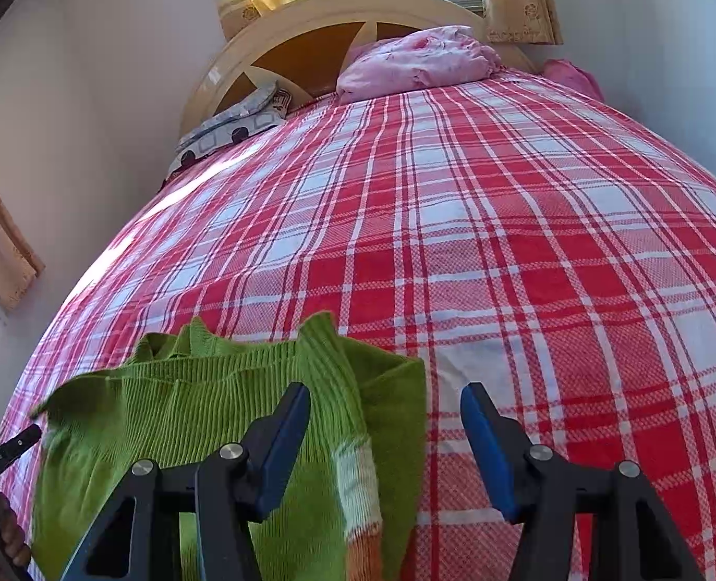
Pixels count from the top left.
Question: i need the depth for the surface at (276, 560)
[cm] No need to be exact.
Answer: 11 centimetres

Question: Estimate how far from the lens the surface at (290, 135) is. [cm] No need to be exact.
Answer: 83 centimetres

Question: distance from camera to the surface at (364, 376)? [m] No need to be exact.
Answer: 0.17 metres

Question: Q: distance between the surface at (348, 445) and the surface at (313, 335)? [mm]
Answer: 67 millimetres

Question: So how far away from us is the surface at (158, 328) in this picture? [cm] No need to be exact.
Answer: 32 centimetres

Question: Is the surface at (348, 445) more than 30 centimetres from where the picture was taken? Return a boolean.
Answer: False

